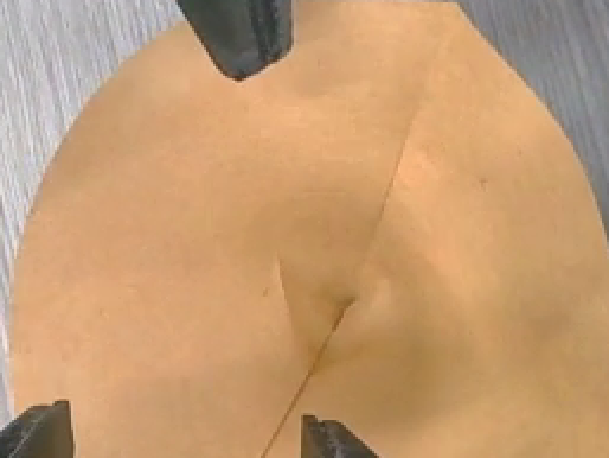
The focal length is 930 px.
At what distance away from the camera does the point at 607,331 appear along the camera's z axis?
0.149 m

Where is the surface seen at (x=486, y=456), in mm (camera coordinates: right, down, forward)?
(32, 41, 167)

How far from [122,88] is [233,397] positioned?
67 millimetres

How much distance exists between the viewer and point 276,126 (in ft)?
0.574

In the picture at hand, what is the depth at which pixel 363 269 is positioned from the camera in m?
0.213

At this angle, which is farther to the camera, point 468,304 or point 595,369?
point 468,304

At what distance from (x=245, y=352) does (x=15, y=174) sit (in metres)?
0.213

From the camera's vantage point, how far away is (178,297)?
0.600 ft

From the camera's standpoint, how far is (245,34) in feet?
0.457

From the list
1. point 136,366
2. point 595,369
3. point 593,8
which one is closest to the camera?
point 595,369

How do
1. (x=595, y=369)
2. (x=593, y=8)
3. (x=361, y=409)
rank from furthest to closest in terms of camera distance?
(x=593, y=8) > (x=361, y=409) > (x=595, y=369)

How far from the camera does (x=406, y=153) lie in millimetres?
179

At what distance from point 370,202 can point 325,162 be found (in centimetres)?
1.7

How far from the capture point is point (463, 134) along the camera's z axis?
0.165m

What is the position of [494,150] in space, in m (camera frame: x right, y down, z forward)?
(0.031, -0.013, 0.160)

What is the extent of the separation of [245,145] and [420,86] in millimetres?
34

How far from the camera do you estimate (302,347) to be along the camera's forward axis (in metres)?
0.208

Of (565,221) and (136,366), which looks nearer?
(565,221)

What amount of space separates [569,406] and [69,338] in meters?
0.086

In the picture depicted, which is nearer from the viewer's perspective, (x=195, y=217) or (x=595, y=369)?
(x=595, y=369)

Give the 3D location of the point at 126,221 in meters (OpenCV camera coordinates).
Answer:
(-0.033, -0.001, 0.170)

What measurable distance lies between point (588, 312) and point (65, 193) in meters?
0.089

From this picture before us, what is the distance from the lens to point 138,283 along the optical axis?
6.88 inches
